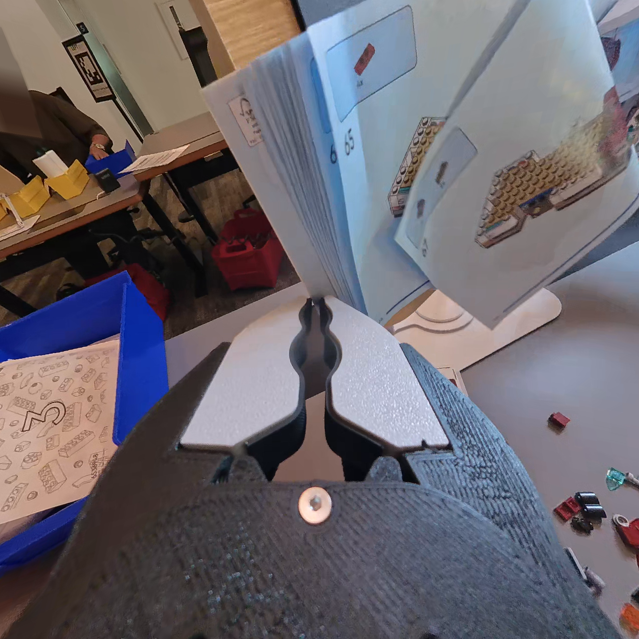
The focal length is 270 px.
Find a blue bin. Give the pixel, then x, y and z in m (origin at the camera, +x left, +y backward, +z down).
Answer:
(139, 344), at (0.224, -0.338, 0.032)

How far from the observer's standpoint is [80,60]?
1.773 meters

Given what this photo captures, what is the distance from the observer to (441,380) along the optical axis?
8.2cm

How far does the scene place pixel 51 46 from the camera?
267.3 centimetres

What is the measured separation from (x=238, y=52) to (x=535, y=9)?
0.125 meters

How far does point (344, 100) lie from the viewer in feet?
0.302

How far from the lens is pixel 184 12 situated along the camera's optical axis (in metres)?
4.241

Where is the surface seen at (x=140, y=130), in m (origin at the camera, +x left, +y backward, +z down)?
(2.830, -4.276, -2.981)

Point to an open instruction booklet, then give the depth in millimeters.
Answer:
(379,168), 114 millimeters

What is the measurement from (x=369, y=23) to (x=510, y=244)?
0.120m

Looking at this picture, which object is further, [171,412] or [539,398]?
[539,398]

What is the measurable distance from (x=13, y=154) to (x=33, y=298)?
4.350ft

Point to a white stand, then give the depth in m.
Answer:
(449, 327), 0.328 m

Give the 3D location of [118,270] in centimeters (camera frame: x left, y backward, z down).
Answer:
(120.0, -161.7, -29.0)

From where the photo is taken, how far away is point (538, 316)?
313 mm

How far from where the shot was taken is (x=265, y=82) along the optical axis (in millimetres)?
80

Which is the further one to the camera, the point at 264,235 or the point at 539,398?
the point at 264,235

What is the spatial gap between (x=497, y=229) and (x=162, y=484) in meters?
0.175

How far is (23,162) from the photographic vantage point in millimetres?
1481

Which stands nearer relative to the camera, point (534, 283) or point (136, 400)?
point (534, 283)

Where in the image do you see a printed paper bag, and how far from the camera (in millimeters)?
(43,433), 294 millimeters
